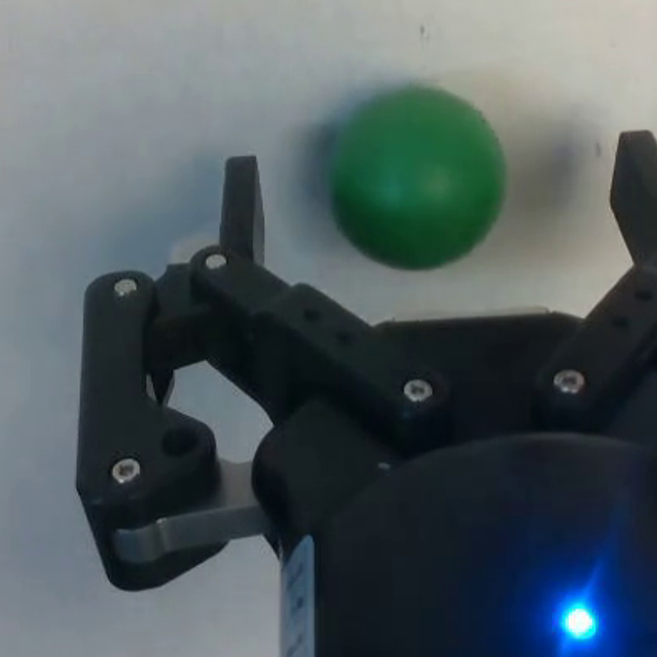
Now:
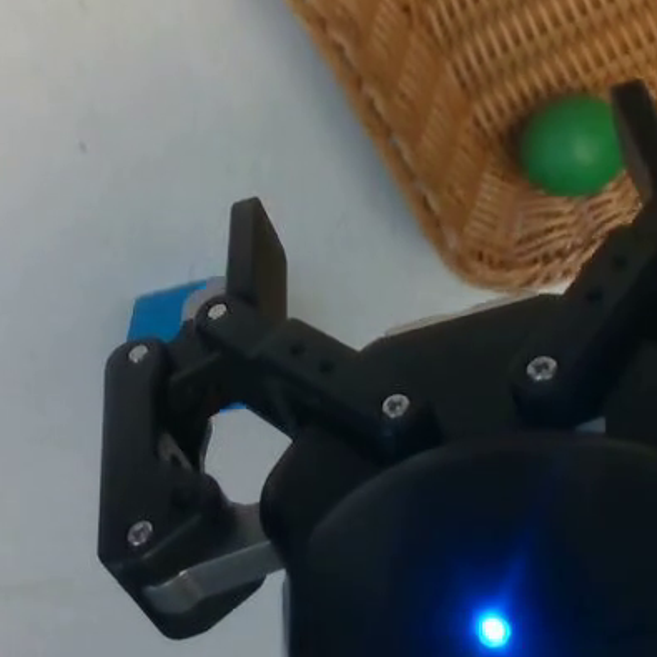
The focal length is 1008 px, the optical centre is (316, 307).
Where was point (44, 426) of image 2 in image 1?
[165, 640]
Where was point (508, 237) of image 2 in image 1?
out of view
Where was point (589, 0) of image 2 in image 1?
out of view
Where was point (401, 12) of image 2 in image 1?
out of view
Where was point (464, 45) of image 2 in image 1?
out of view
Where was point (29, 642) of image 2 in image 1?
out of view
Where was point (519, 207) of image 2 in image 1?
out of view
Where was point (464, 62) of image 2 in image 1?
out of view
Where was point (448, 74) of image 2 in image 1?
out of view
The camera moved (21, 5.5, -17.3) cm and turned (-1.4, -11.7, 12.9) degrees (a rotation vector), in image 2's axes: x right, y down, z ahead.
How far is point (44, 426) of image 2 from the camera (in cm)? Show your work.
Match in image 1: (165, 640)
Lens distortion: small
With the camera's turn undone = (165, 640) rotated by (1.4, 11.7, -12.9) degrees = (445, 614)
Parallax in x = 445 - 44 = 401 px
Pixels from centre = 445 - 316 = 129 px
Depth = (focal length * move right - pixels from centre * move ahead) / parallax = (1008 * 21 - 129 * (-17.3)) / 401 = (21168 - (-2231.7)) / 401 = 23399.7 / 401 = 58.4 cm
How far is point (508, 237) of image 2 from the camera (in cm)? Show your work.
Match in image 1: out of view, so can't triangulate
Estimated depth: about 43.9 cm
